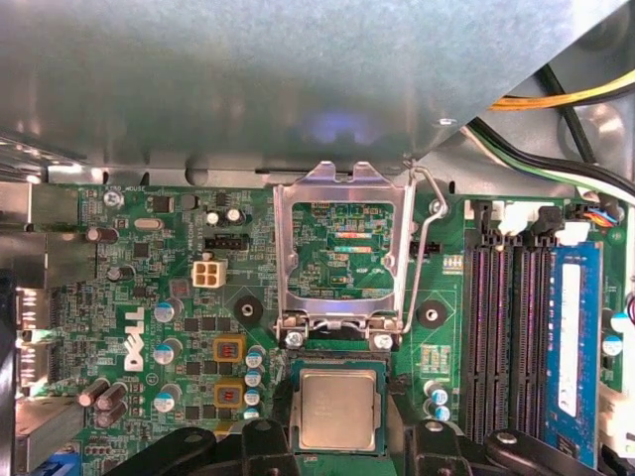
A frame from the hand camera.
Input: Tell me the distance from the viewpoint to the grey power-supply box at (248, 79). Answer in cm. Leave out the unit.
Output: 7.1
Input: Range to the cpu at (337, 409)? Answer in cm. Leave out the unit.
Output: 15.2
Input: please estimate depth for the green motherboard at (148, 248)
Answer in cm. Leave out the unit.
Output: 15.9
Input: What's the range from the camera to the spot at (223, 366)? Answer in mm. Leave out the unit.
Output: 160
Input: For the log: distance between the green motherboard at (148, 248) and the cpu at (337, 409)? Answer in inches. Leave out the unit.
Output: 3.9
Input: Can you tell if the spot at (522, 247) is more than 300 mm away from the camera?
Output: no
